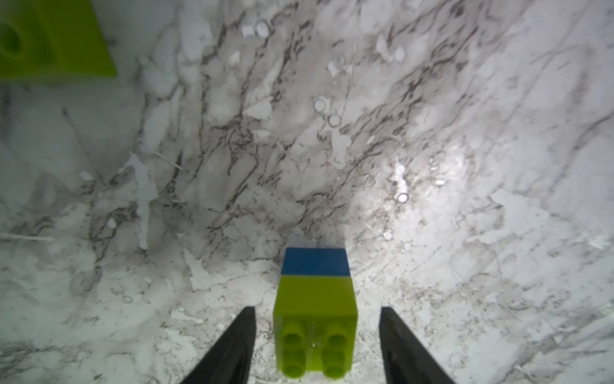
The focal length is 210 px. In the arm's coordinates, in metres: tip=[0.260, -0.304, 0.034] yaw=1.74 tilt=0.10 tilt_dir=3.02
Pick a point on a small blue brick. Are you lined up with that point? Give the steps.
Small blue brick: at (305, 261)
Spot straight below the gripper: (314, 317)
Gap right in the image ≈ -0.003 m
Gap up in the image ≈ 0.018 m
Image right, in the arm's axes = (cos(yaw), sin(yaw)) = (cos(1.74), sin(1.74)) = (-0.168, 0.986)
Image up, in the arm's axes = (-sin(yaw), cos(yaw)) = (-0.986, -0.168)
Move = gap right × image right + gap up × image up = -0.003 × (-0.168, 0.986) + 0.018 × (-0.986, -0.168) = (-0.017, -0.006) m
New position = tip + move = (0.260, -0.304) + (-0.017, -0.006) = (0.243, -0.310) m
Distance to move = √((-0.017)² + (-0.006)²) = 0.018 m
Lined up (within 0.02 m)? 0.018 < 0.02, so yes
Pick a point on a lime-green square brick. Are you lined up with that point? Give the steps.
Lime-green square brick: at (316, 311)
Spot straight below the gripper: (314, 317)
Gap right in the image ≈ 0.001 m
Gap up in the image ≈ 0.017 m
Image right, in the arm's axes = (cos(yaw), sin(yaw)) = (cos(1.74), sin(1.74)) = (-0.168, 0.986)
Image up, in the arm's axes = (-sin(yaw), cos(yaw)) = (-0.986, -0.168)
Move = gap right × image right + gap up × image up = 0.001 × (-0.168, 0.986) + 0.017 × (-0.986, -0.168) = (-0.017, -0.002) m
New position = tip + move = (0.260, -0.304) + (-0.017, -0.002) = (0.243, -0.306) m
Distance to move = √((-0.017)² + (-0.002)²) = 0.017 m
Lined up (within 0.02 m)? 0.017 < 0.02, so yes
